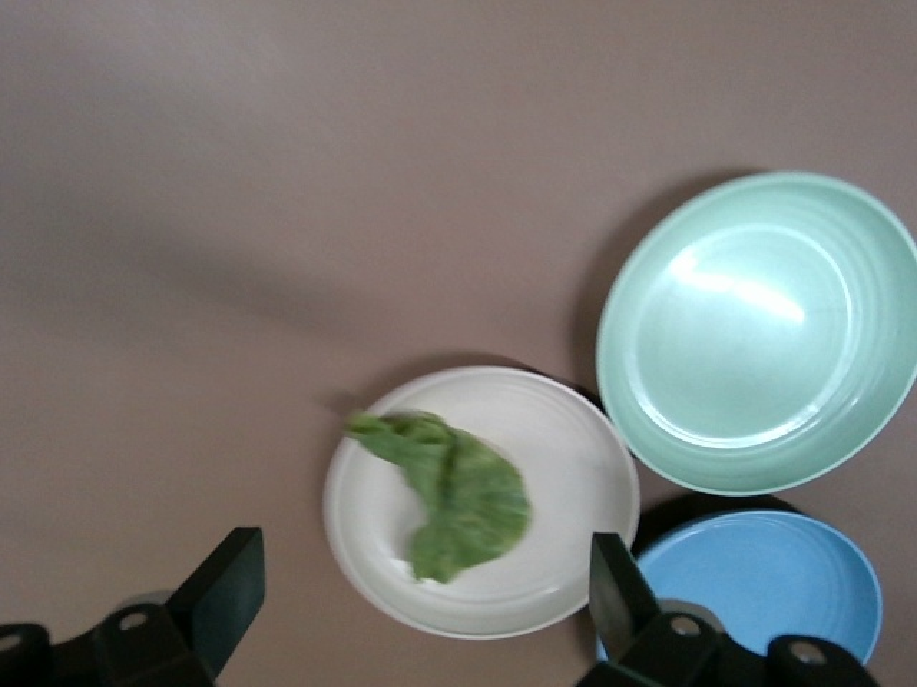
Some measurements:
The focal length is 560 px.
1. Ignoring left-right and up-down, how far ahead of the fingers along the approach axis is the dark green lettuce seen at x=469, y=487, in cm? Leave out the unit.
18.7
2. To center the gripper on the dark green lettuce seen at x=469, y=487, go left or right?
right
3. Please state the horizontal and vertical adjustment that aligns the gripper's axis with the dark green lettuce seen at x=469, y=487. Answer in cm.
right 1.4; down 4.2
